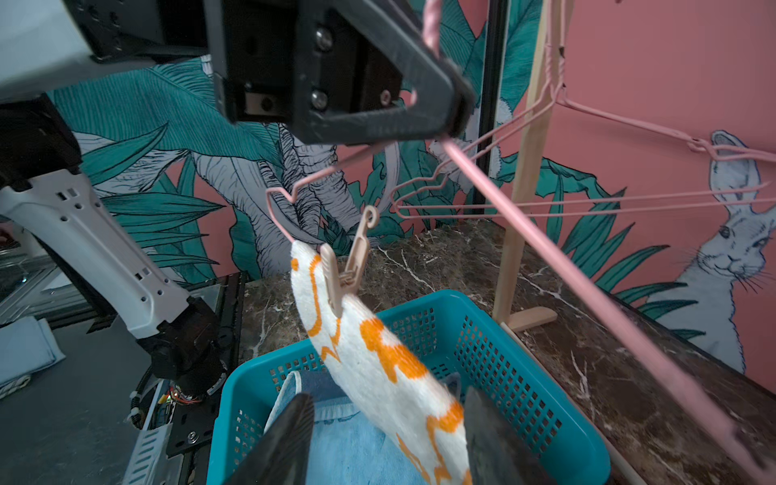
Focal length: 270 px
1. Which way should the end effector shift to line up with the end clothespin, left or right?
left
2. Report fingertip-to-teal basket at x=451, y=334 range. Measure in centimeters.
37.2
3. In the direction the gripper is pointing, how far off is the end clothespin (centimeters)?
10.1
